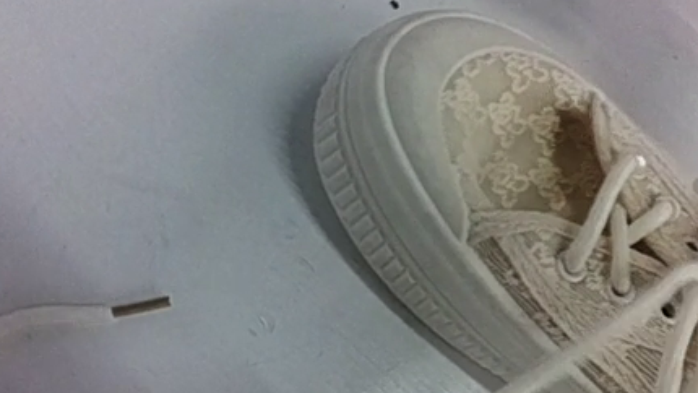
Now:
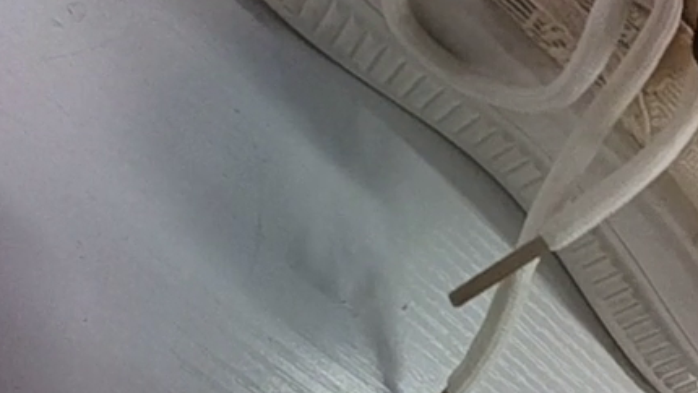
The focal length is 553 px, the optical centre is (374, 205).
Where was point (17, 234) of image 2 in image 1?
out of view
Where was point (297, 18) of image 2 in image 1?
[437, 332]
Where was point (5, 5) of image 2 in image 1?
[208, 316]
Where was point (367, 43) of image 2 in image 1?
[489, 360]
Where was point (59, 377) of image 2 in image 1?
out of view
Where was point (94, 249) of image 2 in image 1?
out of view
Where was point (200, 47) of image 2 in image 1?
[365, 351]
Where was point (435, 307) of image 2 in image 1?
out of view
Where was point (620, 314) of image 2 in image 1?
out of view
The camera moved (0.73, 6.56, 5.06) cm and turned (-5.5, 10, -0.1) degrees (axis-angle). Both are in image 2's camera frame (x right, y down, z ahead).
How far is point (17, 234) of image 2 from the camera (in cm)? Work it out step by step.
In image 1: out of view, so can't triangulate
Depth by eye: about 9.4 cm
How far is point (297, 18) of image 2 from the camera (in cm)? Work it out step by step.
In image 1: (437, 332)
Lens distortion: too large to triangulate
Depth by eye: about 12.1 cm
